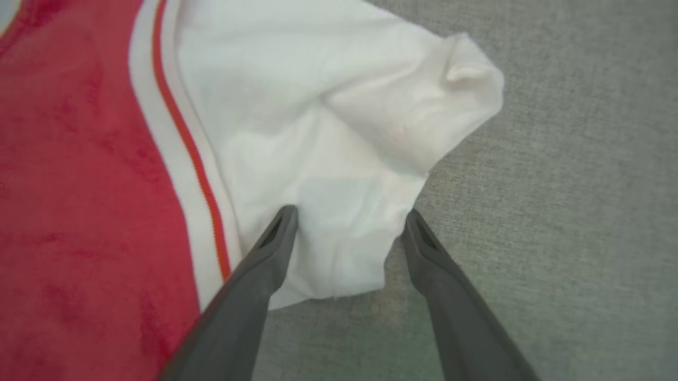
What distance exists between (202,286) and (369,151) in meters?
0.079

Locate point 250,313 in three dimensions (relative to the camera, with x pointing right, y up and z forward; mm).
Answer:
(-22, -31, 65)

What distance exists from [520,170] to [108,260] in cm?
15.9

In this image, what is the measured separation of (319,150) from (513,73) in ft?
0.247

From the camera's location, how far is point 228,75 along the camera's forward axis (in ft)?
0.293

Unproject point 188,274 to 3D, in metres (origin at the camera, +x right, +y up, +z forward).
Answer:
(-0.056, -0.032, 0.097)

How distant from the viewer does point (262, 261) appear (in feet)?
0.253

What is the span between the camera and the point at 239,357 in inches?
2.33

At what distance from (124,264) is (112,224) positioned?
0.055ft

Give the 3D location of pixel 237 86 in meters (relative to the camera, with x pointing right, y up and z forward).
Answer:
(-0.035, 0.036, 0.089)

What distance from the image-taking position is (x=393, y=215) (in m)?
0.093

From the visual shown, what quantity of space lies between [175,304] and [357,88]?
0.104m

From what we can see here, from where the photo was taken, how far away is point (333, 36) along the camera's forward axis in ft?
0.289

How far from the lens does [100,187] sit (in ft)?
0.328

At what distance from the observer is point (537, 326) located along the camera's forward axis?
0.305 ft

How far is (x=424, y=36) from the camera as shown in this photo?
0.286 feet

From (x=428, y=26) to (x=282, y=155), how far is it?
7.0cm

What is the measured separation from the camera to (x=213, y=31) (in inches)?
3.65
